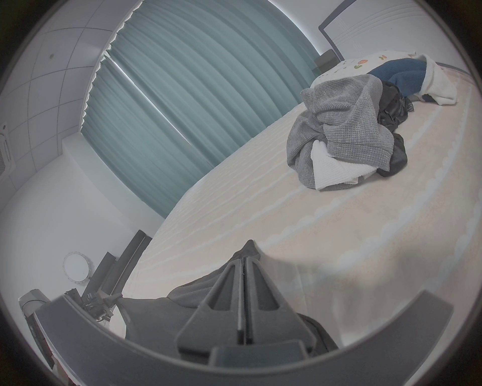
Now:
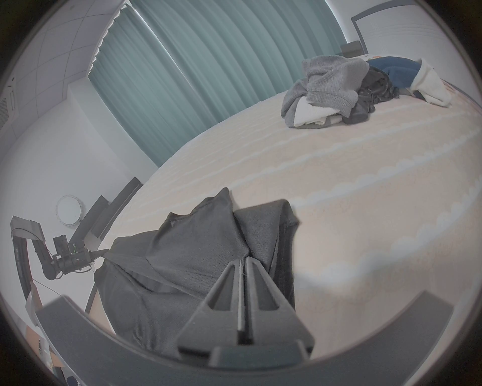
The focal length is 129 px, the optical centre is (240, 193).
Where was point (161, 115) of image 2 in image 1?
[157, 167]
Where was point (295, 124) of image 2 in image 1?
[318, 186]
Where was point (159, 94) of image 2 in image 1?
[152, 146]
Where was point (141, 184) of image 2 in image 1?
[148, 236]
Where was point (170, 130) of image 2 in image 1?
[168, 180]
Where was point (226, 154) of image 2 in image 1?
[232, 229]
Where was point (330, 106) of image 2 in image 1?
[369, 164]
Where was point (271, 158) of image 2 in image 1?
[300, 255]
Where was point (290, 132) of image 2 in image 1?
[312, 198]
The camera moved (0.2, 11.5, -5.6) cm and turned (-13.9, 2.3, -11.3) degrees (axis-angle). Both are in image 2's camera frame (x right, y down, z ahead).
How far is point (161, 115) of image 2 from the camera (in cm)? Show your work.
Same point in image 1: (157, 167)
Lens distortion: too large to triangulate
Depth: about 153.8 cm
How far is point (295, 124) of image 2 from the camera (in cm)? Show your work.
Same point in image 1: (318, 186)
Lens distortion: too large to triangulate
Depth: about 24.1 cm
